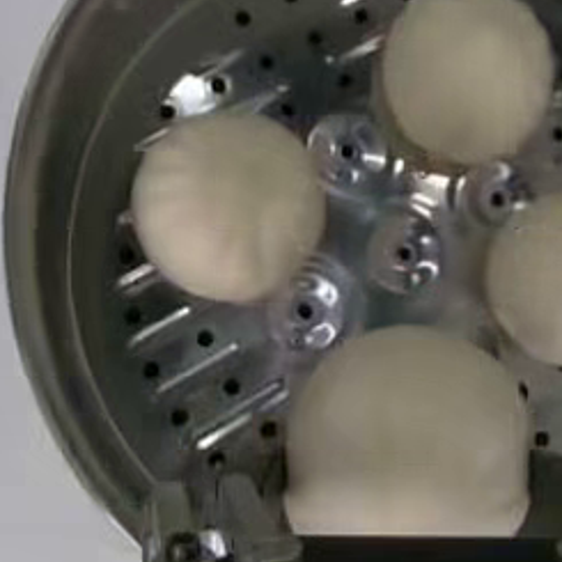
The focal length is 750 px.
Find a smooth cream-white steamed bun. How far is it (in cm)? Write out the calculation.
Location: (228, 189)
Opposite edges: (162, 138), (295, 271)
Size in pixels = √((295 − 162)² + (271 − 138)²) = 188 px
Actual size ≈ 7.0 cm
Distance from the camera = focal length × actual size ÷ size in pixels = 750 × 7.0 ÷ 188 = 27.9 cm
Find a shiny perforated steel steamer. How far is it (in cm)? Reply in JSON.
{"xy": [232, 8], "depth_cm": 33.0}
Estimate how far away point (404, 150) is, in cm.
33.3
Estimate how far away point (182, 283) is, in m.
0.29
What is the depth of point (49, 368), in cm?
23.5
